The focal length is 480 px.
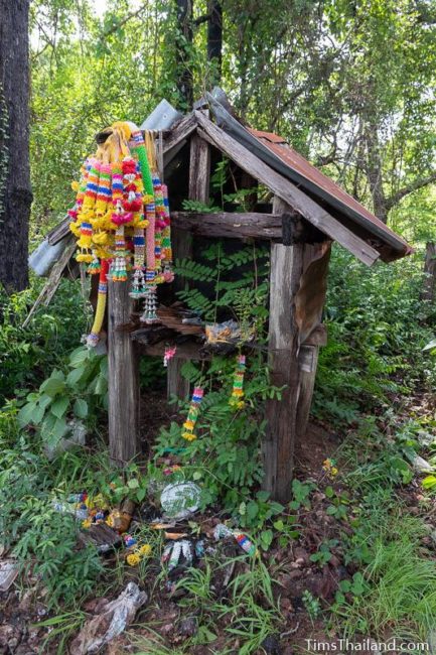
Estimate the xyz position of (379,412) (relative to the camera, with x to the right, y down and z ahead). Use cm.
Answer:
(157, 83, 465)

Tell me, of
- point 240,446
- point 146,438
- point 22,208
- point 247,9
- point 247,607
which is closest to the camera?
point 247,607

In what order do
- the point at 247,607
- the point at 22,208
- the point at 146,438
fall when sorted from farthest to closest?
the point at 22,208, the point at 146,438, the point at 247,607

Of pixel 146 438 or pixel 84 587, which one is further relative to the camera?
pixel 146 438

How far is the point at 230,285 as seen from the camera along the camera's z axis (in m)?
2.96

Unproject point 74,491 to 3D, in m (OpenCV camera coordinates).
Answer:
(-0.96, 1.09, 3.16)

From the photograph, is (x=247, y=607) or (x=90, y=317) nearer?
(x=247, y=607)

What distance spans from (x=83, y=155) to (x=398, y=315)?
571 centimetres

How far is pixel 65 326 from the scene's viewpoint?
430cm

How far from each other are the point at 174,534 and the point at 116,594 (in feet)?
1.45

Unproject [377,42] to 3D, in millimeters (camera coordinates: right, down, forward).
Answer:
(2498, -4466, 7465)

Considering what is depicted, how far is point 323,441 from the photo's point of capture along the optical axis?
3.91 metres

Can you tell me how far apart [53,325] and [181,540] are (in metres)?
2.09

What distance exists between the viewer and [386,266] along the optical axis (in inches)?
328

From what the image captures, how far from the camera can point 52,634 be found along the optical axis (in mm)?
2369

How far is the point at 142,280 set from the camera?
2.67 meters

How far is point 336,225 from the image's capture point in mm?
2428

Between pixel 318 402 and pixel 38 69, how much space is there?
978cm

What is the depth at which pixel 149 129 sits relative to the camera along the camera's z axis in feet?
9.66

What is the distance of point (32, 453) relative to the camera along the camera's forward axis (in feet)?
11.1

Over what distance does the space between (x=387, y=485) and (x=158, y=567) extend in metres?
1.84

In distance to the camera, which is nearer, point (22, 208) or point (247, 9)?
point (22, 208)

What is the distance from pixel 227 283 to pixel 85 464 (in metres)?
1.64
